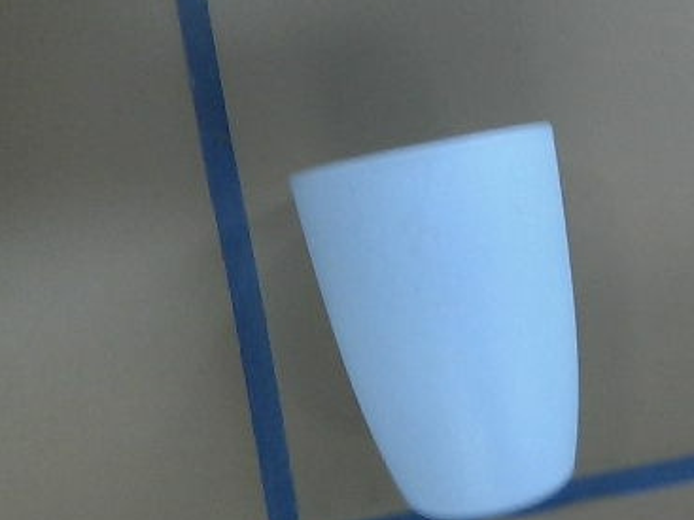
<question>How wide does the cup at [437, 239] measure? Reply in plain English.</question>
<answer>The width of the cup at [437, 239] is 2.8 inches.</answer>
